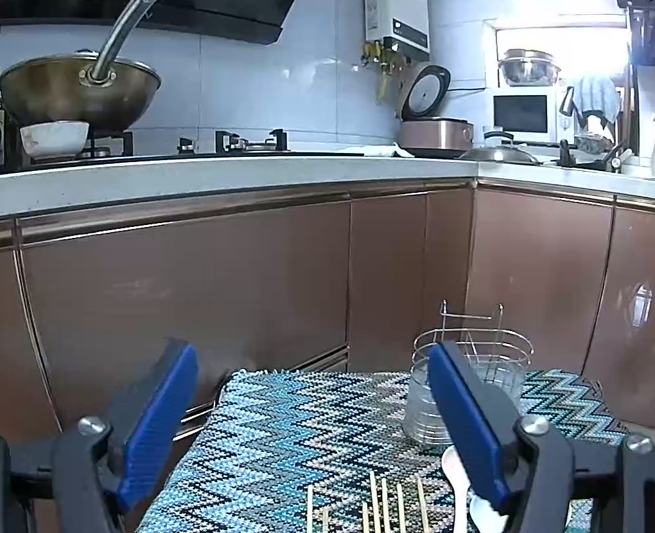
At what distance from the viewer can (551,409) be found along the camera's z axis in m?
0.49

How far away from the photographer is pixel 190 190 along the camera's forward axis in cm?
49.3

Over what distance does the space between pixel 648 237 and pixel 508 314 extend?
51.2 centimetres

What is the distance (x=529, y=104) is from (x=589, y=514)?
1.57m

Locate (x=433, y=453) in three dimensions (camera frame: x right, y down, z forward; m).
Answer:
(0.132, 0.233, 0.440)

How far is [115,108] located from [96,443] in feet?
2.15

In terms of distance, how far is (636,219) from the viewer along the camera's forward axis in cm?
82.4

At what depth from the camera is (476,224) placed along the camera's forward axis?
118.2 centimetres

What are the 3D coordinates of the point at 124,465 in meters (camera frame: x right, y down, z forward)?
(-0.045, 0.046, 0.072)

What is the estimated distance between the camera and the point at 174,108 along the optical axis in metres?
0.99

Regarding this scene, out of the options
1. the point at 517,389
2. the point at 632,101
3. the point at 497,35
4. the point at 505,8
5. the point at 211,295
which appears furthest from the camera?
the point at 497,35

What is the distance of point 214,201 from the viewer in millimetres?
530

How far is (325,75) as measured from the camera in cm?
136.9

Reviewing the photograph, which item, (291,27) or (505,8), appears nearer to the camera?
(291,27)

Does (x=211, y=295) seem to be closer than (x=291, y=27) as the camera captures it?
Yes

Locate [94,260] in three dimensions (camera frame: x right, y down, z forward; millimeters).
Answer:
(-282, -3, 420)

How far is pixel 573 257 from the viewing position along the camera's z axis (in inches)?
38.61

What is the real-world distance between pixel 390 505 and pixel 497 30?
6.327ft

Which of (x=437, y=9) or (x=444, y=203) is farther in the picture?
(x=437, y=9)

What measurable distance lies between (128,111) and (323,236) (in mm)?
426

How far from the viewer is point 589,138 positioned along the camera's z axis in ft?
4.05

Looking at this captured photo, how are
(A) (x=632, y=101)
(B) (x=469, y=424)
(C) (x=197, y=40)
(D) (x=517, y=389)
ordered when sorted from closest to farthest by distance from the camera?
1. (B) (x=469, y=424)
2. (D) (x=517, y=389)
3. (C) (x=197, y=40)
4. (A) (x=632, y=101)

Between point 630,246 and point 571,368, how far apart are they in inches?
16.29
